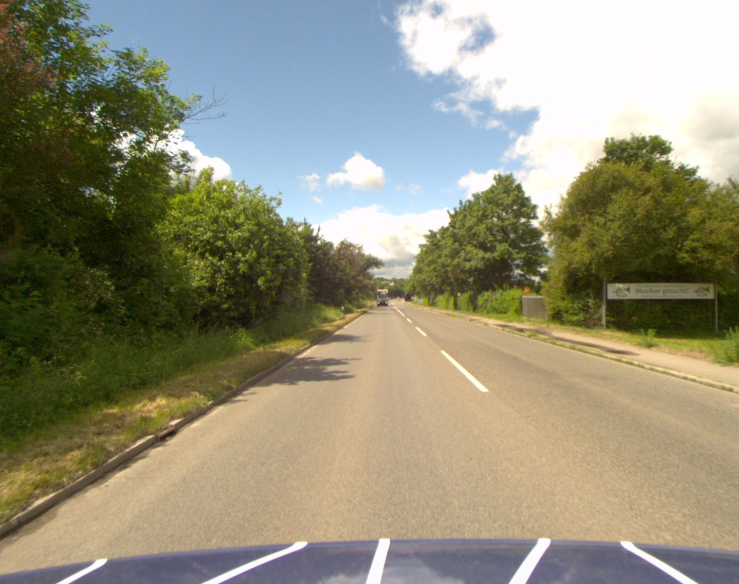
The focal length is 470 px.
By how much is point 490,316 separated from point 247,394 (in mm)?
32475

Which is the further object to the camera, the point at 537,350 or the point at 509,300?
the point at 509,300

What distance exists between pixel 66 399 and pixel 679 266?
22474 mm

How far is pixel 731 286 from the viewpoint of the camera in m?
19.8

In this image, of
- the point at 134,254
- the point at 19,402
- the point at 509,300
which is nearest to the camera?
the point at 19,402

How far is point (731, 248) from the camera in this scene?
19.3 m

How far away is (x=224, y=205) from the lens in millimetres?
18922

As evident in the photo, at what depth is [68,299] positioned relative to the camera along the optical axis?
33.7 ft

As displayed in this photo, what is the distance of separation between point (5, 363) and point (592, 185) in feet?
69.2

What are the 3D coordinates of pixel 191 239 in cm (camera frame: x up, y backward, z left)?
(192, -1780, 653)

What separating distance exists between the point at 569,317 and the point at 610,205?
19.3 feet

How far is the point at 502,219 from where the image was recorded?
150ft

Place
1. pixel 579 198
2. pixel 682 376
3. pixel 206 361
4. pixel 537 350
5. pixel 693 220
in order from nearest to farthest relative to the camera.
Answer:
pixel 682 376 → pixel 206 361 → pixel 537 350 → pixel 693 220 → pixel 579 198

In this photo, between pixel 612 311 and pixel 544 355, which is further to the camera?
pixel 612 311

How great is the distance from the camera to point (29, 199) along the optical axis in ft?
28.1

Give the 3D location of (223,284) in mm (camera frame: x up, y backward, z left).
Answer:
(245, -16317, 4895)

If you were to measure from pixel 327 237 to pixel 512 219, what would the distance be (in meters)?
23.0

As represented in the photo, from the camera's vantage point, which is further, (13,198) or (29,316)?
(29,316)

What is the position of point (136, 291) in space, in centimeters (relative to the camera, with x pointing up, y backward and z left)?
(0, -1220, 585)

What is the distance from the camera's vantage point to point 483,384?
896 centimetres

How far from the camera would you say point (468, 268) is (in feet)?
152

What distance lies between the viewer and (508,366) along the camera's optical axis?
11.6 m

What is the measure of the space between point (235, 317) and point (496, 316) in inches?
971
